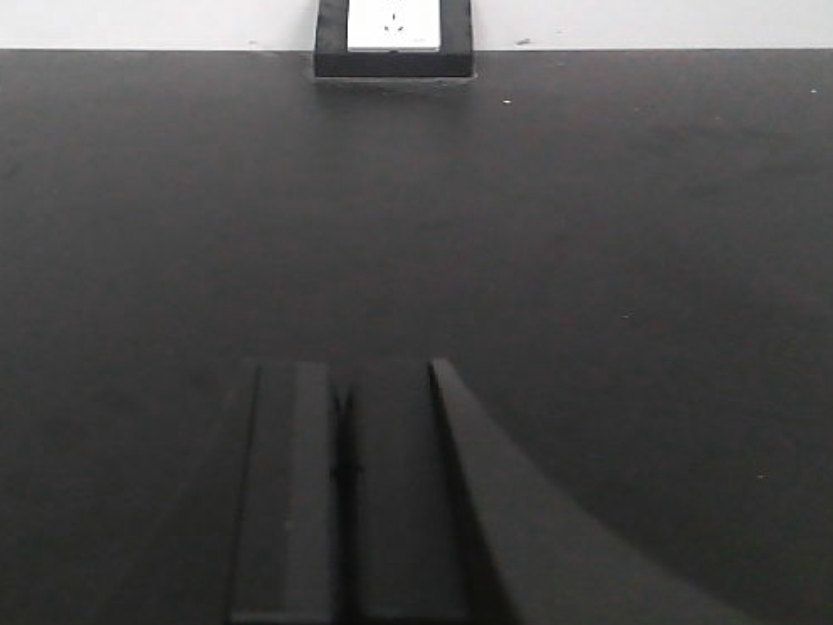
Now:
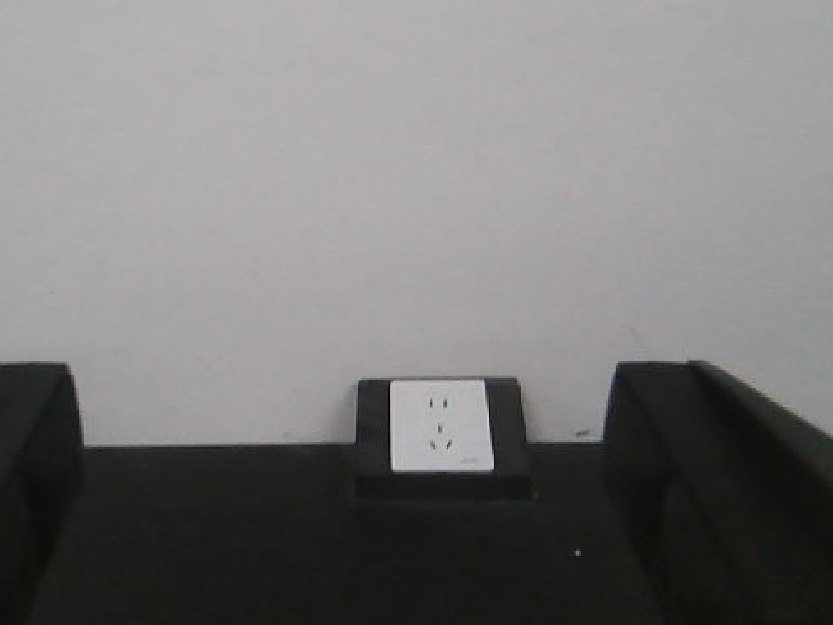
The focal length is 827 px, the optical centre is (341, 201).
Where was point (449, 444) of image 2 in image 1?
[401, 28]
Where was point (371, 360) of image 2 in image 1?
out of view
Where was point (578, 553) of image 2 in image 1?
[508, 102]
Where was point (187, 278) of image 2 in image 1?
out of view
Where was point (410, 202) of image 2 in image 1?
out of view
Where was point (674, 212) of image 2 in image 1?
out of view
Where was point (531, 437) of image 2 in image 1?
[477, 41]
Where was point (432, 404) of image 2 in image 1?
out of view
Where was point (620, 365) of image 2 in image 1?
on the gripper
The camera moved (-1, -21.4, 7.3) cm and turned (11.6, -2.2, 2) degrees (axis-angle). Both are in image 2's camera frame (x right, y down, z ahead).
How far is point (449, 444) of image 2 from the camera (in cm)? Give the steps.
In image 1: (401, 28)
Lens distortion: small
Without the rotation = (401, 28) rotated by (-11.6, 2.2, -2) degrees = (428, 195)
Shift in y = 195 - 444 = -249 px
Pixels from centre = 195 - 201 = -6 px
Depth = (focal length * move down - pixels from centre * move ahead) / shift = (827 * (-21.4) - (-6) * 7.3) / (-249) = (-17697.8 - (-43.8)) / (-249) = -17654 / (-249) = 70.9 cm
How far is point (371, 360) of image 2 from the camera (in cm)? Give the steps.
In image 1: out of view, so can't triangulate
Depth ≈ 78.1 cm
